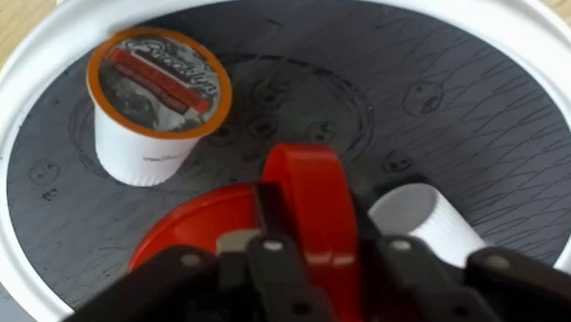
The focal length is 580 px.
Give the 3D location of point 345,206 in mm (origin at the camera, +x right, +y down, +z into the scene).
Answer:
(15, 12, 153)

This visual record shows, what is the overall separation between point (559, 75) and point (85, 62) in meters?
0.17

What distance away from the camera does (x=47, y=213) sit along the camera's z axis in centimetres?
26.8

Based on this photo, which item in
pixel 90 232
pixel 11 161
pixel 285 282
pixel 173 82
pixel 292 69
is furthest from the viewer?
pixel 90 232

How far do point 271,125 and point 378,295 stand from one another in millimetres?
114

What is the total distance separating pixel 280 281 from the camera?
0.11 metres

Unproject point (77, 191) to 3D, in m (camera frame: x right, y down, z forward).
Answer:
(-0.097, 0.014, 0.260)

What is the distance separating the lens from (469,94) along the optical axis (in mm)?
226

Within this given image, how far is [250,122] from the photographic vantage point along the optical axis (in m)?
0.23

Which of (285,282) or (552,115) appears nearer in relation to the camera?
(285,282)

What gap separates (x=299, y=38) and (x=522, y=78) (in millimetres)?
82

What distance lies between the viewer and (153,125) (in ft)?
0.59

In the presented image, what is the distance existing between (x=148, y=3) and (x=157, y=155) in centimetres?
5.1

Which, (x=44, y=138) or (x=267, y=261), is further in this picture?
(x=44, y=138)

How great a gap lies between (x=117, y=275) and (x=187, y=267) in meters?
0.21

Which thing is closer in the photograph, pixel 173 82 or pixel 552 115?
pixel 173 82

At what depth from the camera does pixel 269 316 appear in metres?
0.10

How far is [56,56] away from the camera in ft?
0.65

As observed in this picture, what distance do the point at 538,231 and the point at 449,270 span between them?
0.564ft

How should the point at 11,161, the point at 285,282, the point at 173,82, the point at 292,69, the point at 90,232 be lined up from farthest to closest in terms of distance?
1. the point at 90,232
2. the point at 11,161
3. the point at 292,69
4. the point at 173,82
5. the point at 285,282

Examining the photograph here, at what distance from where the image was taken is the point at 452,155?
0.25 meters

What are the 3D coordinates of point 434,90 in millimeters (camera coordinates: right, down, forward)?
(55, -26, 225)

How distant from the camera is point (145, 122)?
178 millimetres
